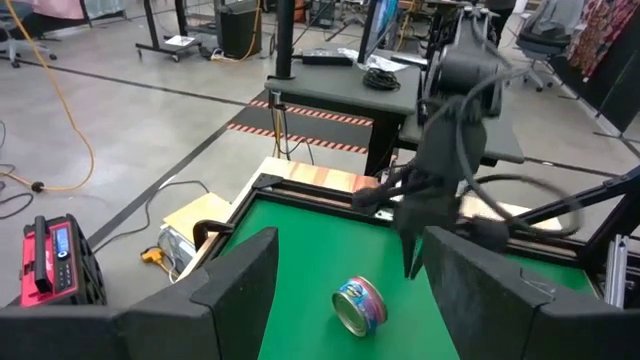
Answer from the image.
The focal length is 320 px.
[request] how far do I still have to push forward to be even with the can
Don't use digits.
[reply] Twenty-nine centimetres.
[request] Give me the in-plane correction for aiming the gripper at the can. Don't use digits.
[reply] Right: four centimetres and down: twenty-seven centimetres.
